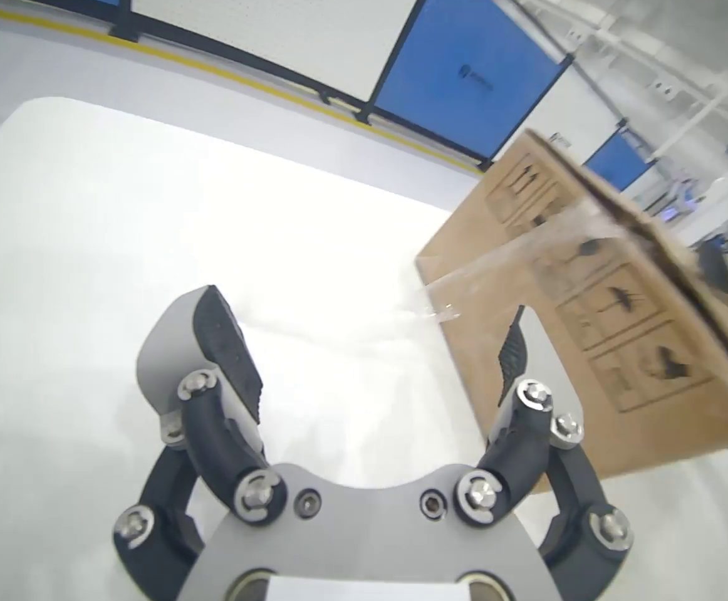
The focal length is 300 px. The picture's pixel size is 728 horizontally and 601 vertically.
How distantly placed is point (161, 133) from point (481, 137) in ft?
10.211

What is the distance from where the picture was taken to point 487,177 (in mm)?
258

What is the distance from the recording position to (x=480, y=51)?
2.054 metres

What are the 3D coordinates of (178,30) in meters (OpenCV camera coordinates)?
(-1.008, -1.452, 1.494)

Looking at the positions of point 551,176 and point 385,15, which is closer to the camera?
point 551,176

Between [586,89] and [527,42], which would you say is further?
[586,89]

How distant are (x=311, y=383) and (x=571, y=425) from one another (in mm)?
152

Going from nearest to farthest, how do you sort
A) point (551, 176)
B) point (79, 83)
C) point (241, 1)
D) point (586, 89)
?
point (551, 176)
point (79, 83)
point (241, 1)
point (586, 89)

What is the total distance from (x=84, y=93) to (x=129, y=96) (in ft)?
0.508

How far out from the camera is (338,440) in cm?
18.5

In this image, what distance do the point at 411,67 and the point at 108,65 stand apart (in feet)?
5.863

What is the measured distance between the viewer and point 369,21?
1.733 meters

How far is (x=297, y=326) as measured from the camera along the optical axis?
0.718 feet

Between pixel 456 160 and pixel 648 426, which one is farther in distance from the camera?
pixel 456 160

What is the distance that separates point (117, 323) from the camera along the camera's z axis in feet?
0.537

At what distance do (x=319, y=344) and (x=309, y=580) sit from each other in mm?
175

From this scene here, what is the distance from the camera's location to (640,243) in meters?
0.163

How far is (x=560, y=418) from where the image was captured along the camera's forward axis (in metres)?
0.079

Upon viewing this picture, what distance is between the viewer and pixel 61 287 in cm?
15.9

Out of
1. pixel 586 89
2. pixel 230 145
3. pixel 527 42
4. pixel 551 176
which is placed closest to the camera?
pixel 551 176

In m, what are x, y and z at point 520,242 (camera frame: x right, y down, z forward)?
(0.120, -0.044, 0.223)

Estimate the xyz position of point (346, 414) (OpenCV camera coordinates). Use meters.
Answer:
(-0.011, 0.075, 0.198)

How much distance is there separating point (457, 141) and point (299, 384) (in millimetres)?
3056
